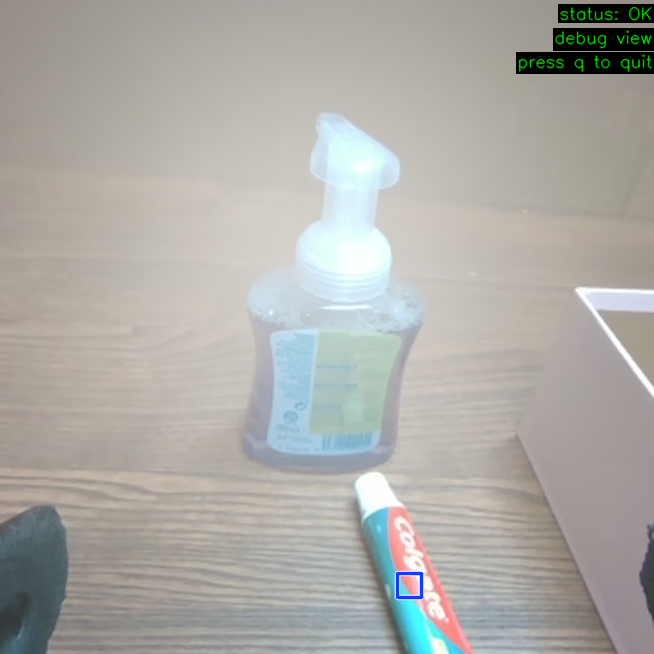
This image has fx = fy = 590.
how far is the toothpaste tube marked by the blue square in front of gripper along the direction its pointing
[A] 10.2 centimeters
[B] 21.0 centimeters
[A]
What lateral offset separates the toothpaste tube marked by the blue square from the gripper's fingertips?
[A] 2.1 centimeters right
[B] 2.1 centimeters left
[A]
